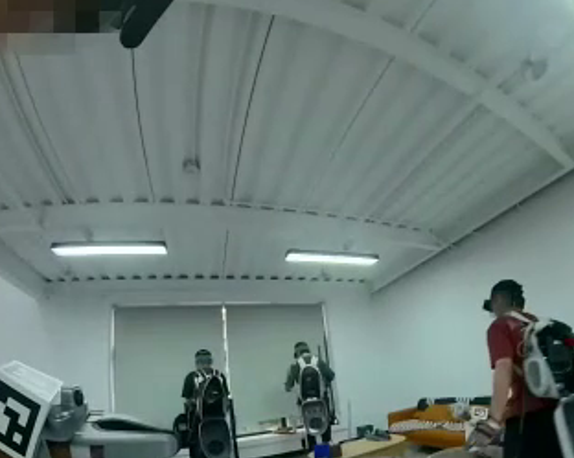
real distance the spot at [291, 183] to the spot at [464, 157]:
1.6 m
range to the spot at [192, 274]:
4.3 m
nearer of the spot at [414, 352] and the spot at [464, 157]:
the spot at [464, 157]
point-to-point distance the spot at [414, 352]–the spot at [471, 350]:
1.1 m
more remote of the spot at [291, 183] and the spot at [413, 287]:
the spot at [413, 287]
